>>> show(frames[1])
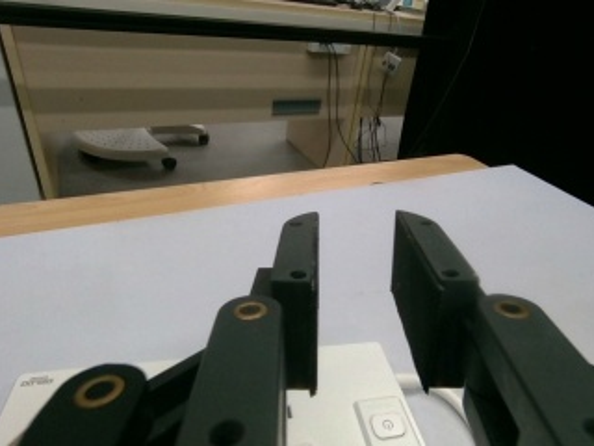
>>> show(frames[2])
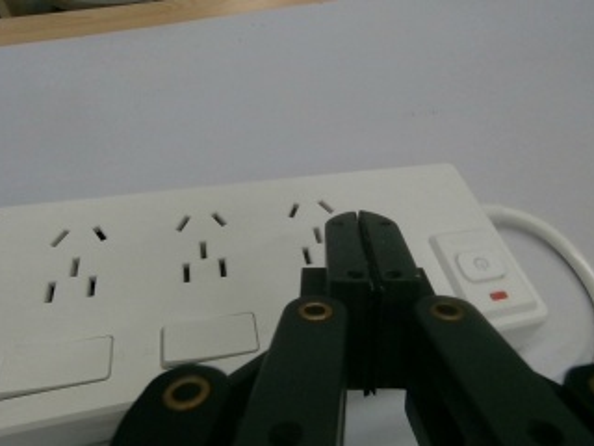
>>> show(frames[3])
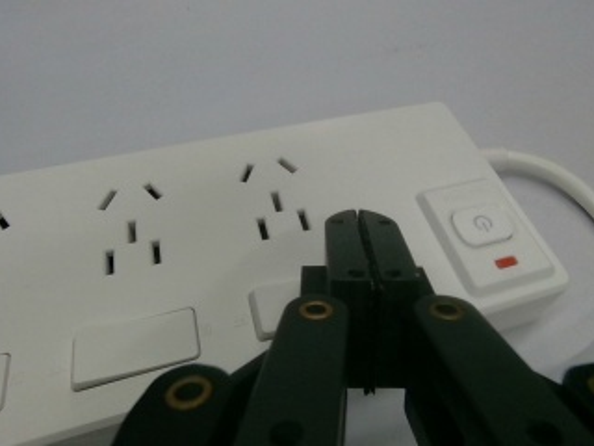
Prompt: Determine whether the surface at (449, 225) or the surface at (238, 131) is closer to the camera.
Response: The surface at (449, 225)

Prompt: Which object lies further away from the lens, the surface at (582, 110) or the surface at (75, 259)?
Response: The surface at (582, 110)

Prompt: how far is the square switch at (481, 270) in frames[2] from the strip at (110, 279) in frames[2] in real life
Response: 0.14 metres

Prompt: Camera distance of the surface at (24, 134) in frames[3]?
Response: 0.18 metres

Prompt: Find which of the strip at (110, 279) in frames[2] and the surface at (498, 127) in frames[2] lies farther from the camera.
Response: The surface at (498, 127) in frames[2]

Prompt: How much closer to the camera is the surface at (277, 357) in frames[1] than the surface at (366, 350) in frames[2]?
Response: 0.02 metres

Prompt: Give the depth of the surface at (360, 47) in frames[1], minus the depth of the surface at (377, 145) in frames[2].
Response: 1.32 metres

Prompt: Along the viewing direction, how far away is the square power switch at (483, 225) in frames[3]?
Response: 0.12 metres

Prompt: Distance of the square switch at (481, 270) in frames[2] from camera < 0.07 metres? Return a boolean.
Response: False

